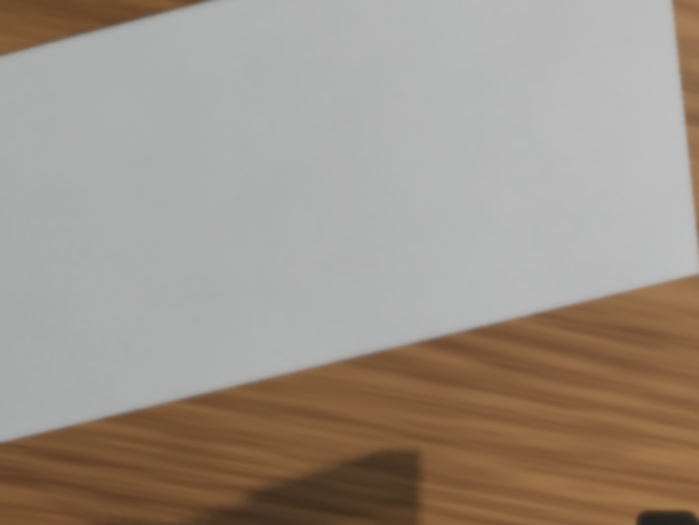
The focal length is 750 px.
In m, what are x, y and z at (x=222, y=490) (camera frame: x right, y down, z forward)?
(-0.023, 0.041, 0.132)

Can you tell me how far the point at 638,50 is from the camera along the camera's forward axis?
0.303 ft

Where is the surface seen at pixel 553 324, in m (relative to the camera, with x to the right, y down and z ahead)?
(0.035, 0.011, 0.131)

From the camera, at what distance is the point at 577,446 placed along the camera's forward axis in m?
0.14

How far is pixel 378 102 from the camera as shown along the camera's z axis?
3.58 inches

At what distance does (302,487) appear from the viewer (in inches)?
5.23

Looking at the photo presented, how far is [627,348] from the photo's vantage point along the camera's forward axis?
0.436ft

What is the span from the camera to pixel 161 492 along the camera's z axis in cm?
13.1

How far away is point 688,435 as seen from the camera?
13.7cm

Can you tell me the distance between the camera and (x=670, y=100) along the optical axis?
9.4 centimetres
